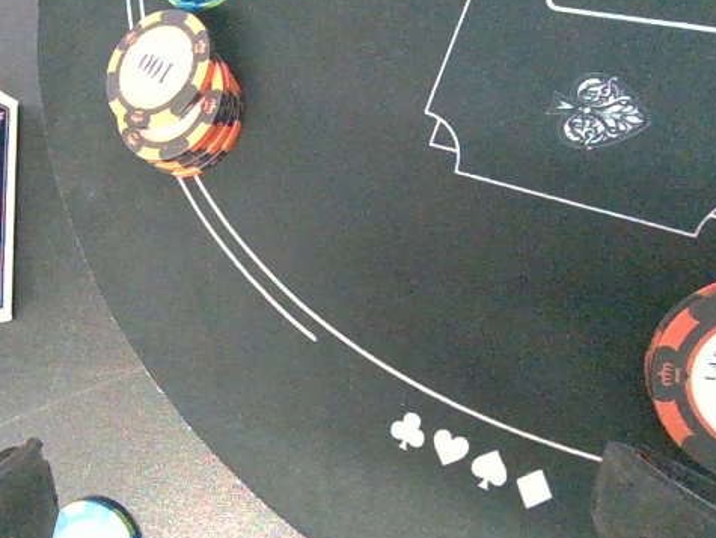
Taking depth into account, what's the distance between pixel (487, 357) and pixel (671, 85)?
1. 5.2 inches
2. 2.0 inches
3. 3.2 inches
3
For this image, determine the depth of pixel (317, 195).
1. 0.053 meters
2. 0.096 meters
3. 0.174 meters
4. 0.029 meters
3
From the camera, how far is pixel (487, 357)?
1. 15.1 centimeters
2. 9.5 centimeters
1
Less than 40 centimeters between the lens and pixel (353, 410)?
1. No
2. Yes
2
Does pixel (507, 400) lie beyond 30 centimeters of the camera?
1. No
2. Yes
1
